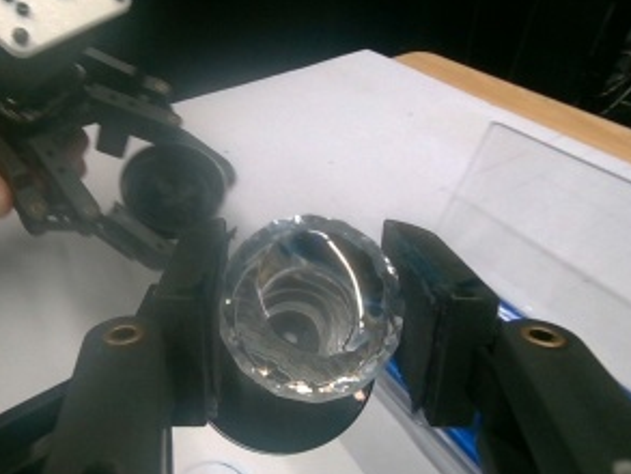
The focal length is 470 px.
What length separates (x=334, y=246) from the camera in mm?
87

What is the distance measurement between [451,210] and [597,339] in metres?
0.101

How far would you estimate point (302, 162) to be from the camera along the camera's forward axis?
409 millimetres

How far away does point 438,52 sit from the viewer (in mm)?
1429

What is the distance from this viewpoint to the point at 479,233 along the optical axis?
28.5 cm

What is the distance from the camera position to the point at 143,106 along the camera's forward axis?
0.246 m

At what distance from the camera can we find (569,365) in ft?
0.218

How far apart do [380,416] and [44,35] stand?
0.732 ft

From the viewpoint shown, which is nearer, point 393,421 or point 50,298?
point 393,421

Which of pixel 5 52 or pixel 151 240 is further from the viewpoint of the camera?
pixel 151 240

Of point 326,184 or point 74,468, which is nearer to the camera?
point 74,468

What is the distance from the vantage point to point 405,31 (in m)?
1.412

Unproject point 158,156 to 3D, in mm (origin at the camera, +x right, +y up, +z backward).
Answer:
(-80, 41, -233)

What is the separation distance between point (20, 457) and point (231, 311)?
0.038m

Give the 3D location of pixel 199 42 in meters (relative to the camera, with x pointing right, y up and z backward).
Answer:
(-0.214, 0.358, -0.847)

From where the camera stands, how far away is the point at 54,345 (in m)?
0.255

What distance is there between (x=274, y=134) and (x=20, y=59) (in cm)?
28.7

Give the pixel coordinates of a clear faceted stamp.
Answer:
(306,304)
